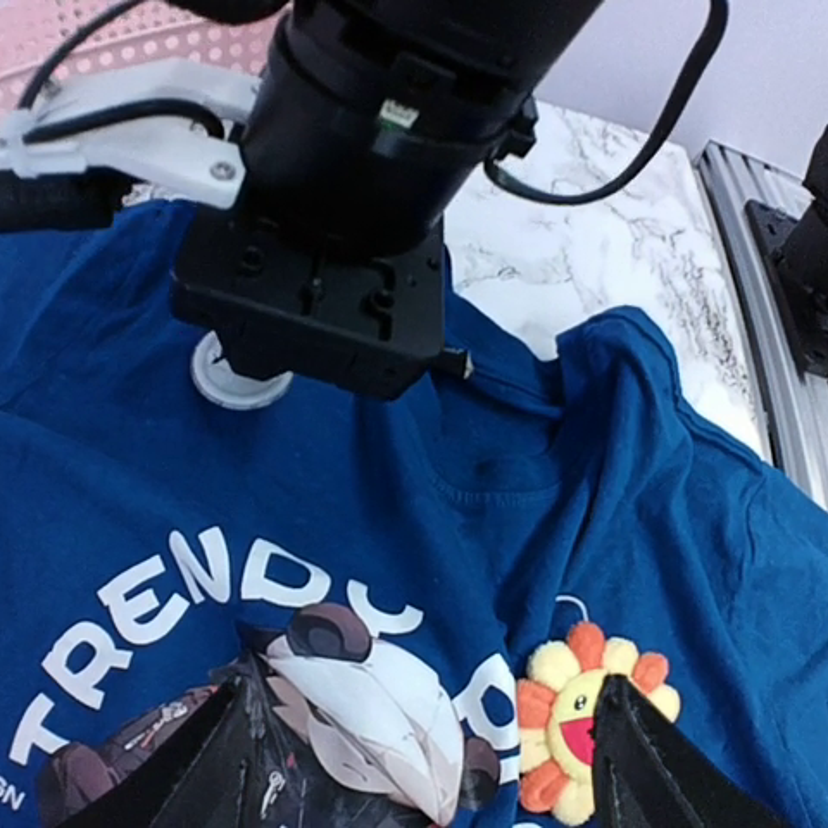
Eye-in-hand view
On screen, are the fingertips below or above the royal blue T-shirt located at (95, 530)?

The fingertips appear below the royal blue T-shirt located at (95, 530) in the photo.

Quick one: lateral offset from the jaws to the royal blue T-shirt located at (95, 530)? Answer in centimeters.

Estimate: 12.4 cm to the left.

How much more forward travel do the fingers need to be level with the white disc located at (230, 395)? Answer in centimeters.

13.7 cm.

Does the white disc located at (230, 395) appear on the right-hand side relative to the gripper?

Nope.

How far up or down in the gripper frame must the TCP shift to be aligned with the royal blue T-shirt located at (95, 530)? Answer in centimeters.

Move the gripper 3.8 cm down.

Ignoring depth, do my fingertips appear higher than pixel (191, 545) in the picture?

Nope.

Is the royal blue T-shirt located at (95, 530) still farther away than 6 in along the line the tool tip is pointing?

Nope.

